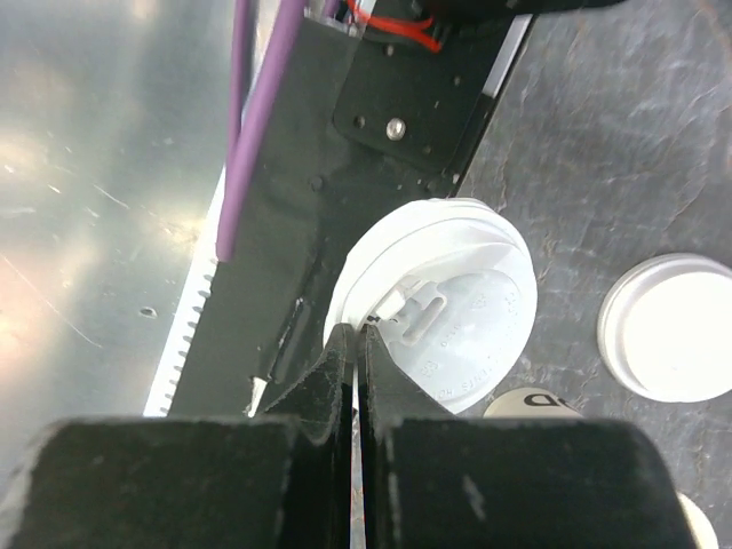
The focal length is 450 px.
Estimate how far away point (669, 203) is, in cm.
26.1
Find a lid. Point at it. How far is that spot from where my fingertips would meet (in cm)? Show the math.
Where the fingertips would meet: at (358, 338), depth ≈ 14.9 cm
Lid: at (665, 340), depth ≈ 25.9 cm
Forward = object depth - fingertip depth = 25.9 - 14.9 = 11.0 cm
Right of the fingertips ≈ 17.8 cm
Down from the fingertips ≈ 1.7 cm
Total distance = √(forward² + right² + down²) = √(11.0² + 17.8² + 1.7²) = 21.0 cm
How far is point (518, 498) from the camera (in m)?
0.031
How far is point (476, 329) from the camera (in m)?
0.163
